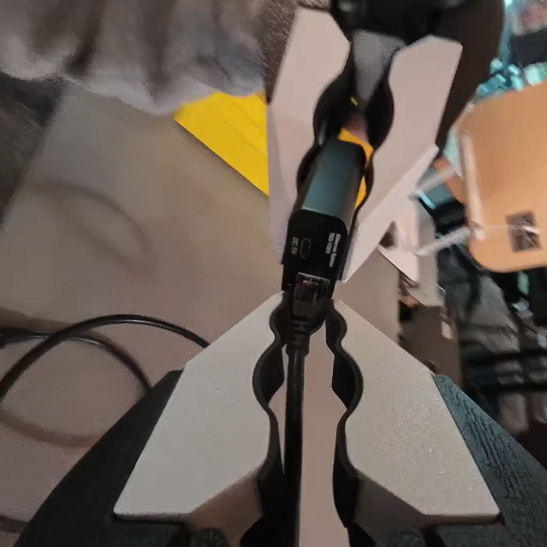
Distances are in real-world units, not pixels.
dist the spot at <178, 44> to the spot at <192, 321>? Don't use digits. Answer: Two hundred thirty-two millimetres.
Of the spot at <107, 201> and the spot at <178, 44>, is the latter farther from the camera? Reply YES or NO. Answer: NO.
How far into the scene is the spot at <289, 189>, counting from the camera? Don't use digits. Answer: One hundred sixty-one millimetres.
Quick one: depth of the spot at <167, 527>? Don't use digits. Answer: Fifty-eight millimetres.
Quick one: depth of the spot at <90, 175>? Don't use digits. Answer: Three hundred seventy-seven millimetres.
